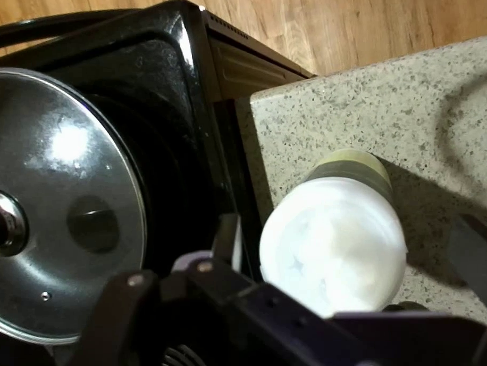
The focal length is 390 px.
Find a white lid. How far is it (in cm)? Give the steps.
Location: (333, 251)
Opposite edges: (277, 207), (398, 286)
Size in pixels = √((398 - 277)² + (286 - 207)²) = 145 px
True size ≈ 8.0 cm
Depth = focal length × true size / size in pixels = 390 × 8.0 / 145 = 21.5 cm
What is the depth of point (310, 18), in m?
1.19
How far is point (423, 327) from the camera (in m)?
0.09
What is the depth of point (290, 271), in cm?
22.2
